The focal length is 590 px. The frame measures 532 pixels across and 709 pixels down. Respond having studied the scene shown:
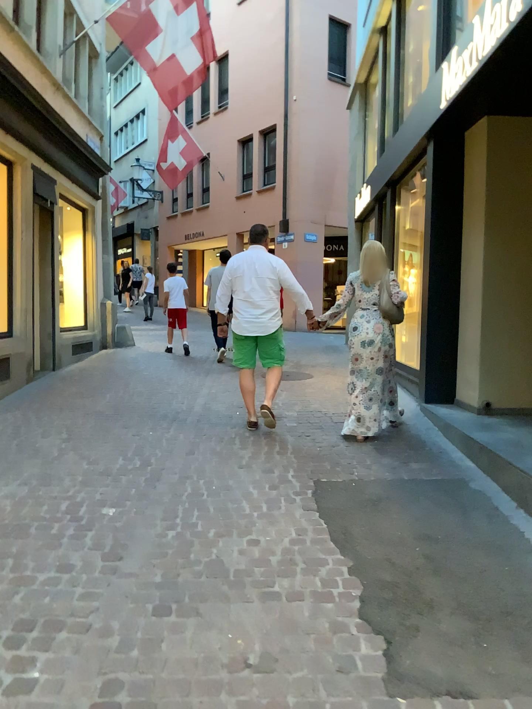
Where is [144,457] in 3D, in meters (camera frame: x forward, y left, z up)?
(4.30, 0.88, -0.81)

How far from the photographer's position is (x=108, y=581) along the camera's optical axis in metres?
2.56

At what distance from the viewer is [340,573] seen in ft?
8.68

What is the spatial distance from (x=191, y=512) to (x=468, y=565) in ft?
4.86

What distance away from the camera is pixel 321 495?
3588mm

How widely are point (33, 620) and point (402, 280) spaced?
372 centimetres

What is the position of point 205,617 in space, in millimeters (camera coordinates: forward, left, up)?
(2307, 235, -1062)

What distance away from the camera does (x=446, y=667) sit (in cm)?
201

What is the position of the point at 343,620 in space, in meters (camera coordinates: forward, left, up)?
(2.29, -0.31, -1.06)

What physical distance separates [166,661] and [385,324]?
11.0 ft

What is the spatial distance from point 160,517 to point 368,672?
156cm

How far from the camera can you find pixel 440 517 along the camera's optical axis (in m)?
3.26

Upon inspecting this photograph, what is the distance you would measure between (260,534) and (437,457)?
6.20ft

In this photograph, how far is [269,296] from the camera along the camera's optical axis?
4.98 metres

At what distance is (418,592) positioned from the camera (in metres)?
2.48

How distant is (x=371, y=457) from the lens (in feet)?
14.4

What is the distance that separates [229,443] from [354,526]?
1734 mm

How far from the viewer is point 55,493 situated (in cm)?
356
